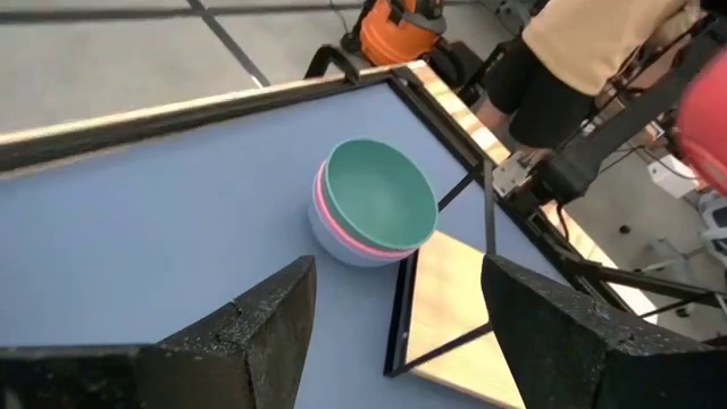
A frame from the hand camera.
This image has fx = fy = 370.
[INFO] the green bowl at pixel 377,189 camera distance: 48.1 cm
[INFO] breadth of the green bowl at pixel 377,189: 14.8 cm
